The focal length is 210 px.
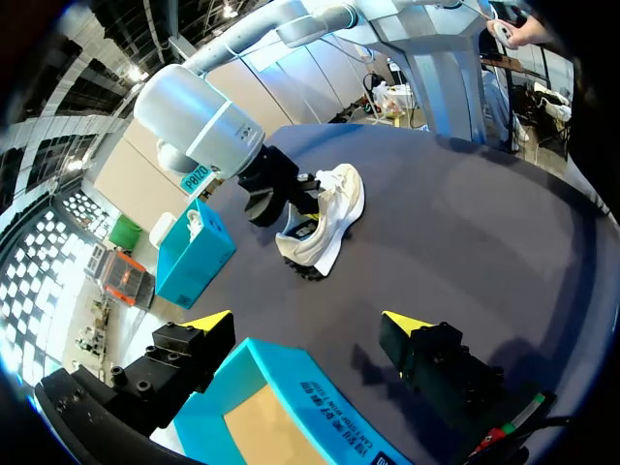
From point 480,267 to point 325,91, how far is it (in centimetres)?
275.6

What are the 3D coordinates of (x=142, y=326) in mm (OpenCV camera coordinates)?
(-3121, 1691, 2648)

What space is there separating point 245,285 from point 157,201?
2471 mm

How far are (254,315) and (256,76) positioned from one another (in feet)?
7.870

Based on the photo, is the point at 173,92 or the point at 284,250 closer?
the point at 173,92

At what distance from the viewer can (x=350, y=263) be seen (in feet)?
1.302

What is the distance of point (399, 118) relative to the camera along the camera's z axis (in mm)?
1900

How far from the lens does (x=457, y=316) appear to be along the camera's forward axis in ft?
0.768

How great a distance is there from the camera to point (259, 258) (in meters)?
0.554

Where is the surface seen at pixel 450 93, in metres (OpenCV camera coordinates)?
(0.549, -0.554, 0.491)

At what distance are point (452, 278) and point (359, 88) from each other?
122.02 inches

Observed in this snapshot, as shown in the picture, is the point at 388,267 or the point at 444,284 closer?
the point at 444,284

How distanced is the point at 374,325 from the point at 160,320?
3351mm

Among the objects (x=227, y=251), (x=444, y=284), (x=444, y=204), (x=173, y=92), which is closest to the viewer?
(x=173, y=92)

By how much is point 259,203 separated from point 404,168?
370 mm

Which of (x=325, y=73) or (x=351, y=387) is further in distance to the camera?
(x=325, y=73)

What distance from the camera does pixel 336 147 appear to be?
26.26 inches

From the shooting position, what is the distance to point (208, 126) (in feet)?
0.654

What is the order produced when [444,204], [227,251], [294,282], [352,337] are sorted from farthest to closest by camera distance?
1. [227,251]
2. [294,282]
3. [444,204]
4. [352,337]

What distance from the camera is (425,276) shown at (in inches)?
11.79

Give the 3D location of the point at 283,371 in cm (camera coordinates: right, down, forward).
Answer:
(-3.2, 17.4, 22.5)

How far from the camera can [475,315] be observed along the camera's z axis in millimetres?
217

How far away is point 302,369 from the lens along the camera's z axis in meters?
0.264
